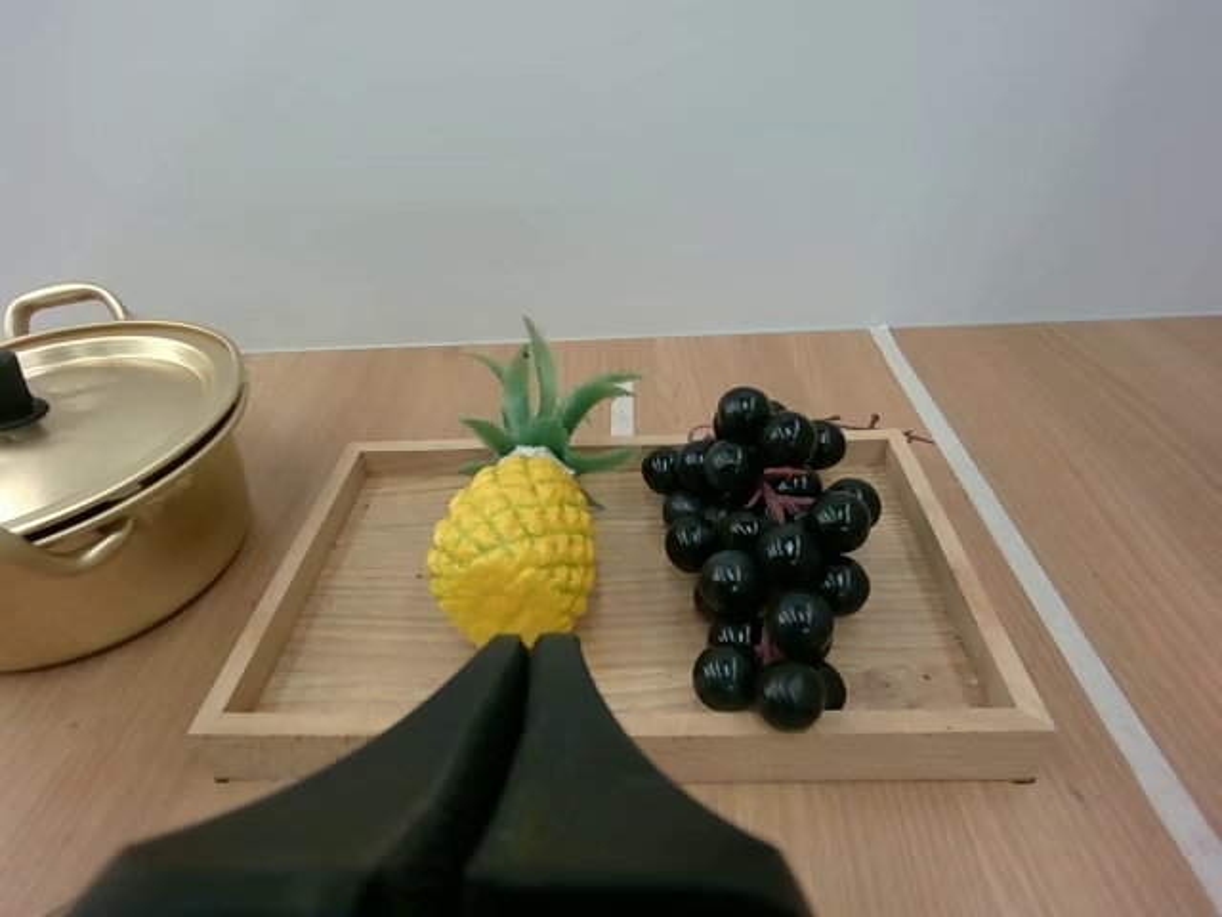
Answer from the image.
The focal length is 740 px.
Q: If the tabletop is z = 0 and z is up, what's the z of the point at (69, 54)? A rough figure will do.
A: 180 mm
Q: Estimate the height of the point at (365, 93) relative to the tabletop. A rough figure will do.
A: 154 mm
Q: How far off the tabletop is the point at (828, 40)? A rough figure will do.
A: 167 mm
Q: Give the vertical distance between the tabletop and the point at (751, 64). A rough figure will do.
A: 157 mm
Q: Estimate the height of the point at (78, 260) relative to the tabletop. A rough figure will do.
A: 70 mm
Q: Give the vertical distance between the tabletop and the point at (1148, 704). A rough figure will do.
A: 0 mm
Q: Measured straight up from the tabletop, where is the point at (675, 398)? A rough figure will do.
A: 0 mm
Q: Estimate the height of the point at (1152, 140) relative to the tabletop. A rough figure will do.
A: 108 mm
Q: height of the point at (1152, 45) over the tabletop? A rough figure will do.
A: 155 mm
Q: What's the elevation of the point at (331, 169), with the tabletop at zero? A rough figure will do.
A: 115 mm
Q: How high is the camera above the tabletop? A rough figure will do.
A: 218 mm
